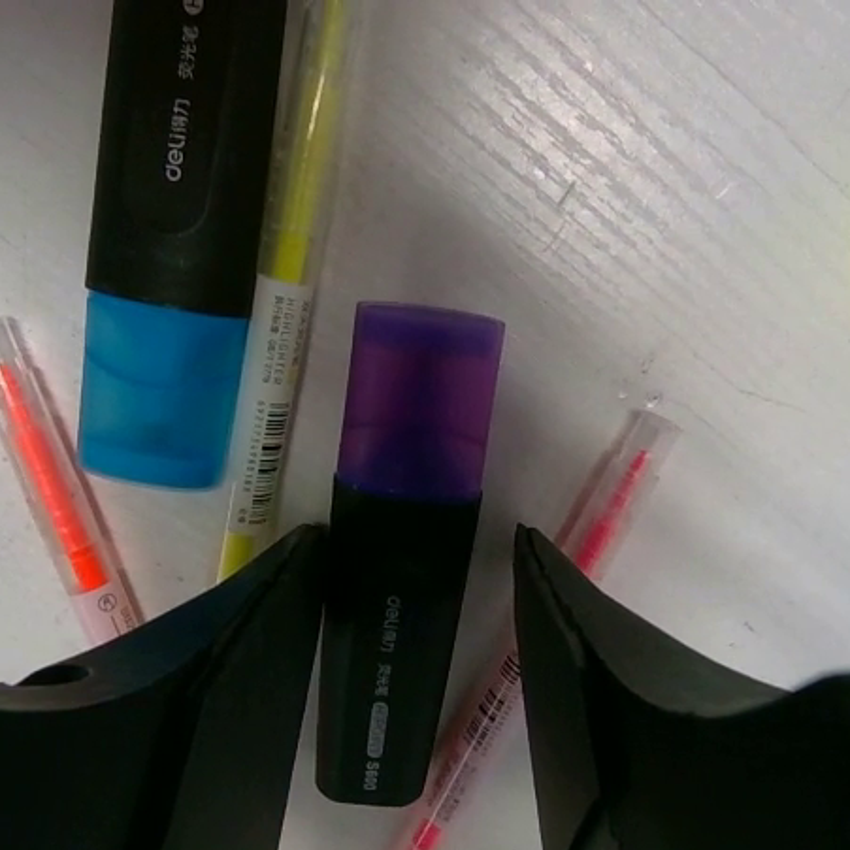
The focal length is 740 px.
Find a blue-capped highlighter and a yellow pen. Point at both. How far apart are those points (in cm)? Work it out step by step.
Blue-capped highlighter: at (195, 65), depth ≈ 11.1 cm
Yellow pen: at (304, 155), depth ≈ 12.4 cm
Offset across the image ≈ 1.7 cm
Depth offset = 12.4 - 11.1 = 1.3 cm
Distance = √(offset across the image² + depth offset²) = √(1.7² + 1.3²) = 2.1 cm
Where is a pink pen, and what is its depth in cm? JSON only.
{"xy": [592, 532], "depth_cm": 15.0}
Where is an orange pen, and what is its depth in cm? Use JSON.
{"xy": [40, 453], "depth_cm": 14.1}
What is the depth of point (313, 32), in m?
0.120
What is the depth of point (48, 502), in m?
0.143
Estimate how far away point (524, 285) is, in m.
0.135
